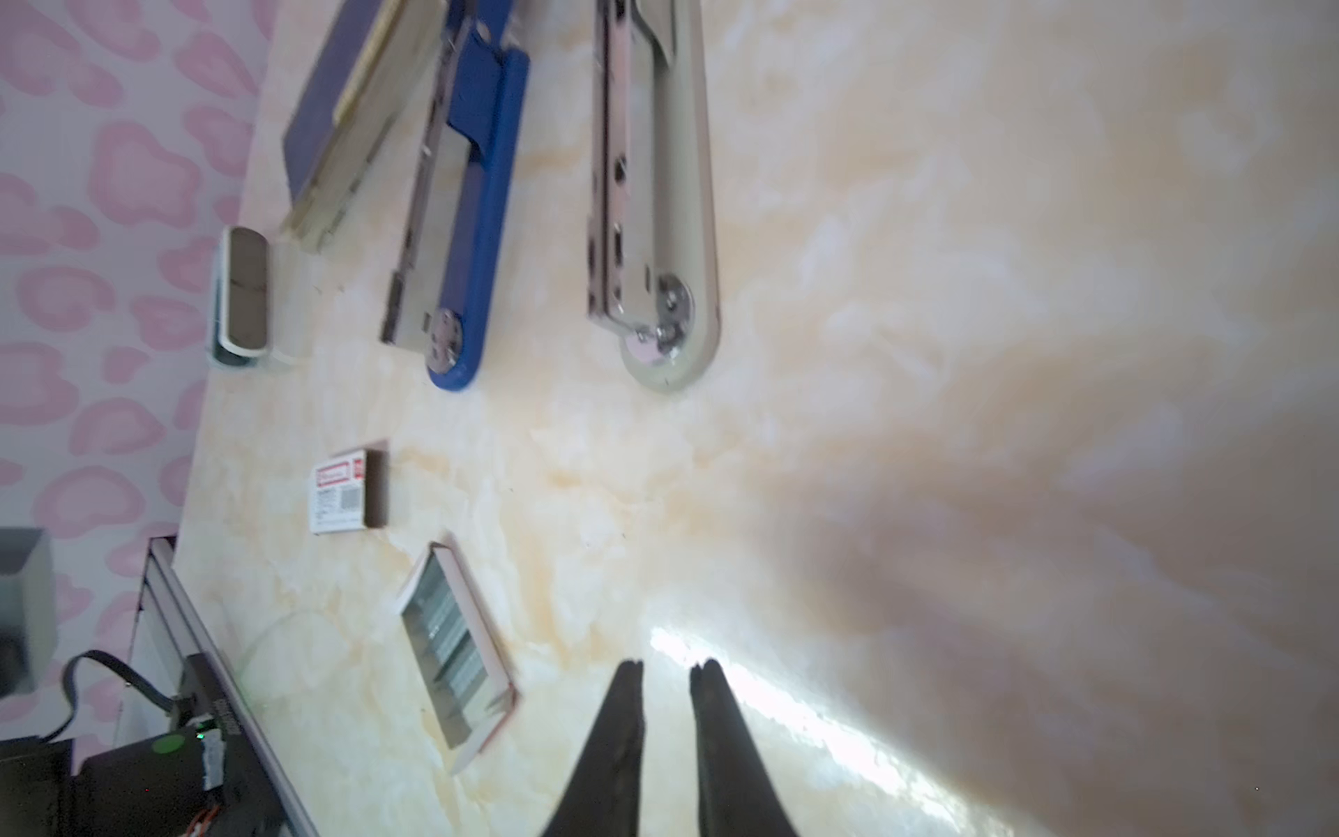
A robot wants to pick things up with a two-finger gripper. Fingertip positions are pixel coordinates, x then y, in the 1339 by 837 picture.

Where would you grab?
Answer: [[406, 679], [497, 570]]

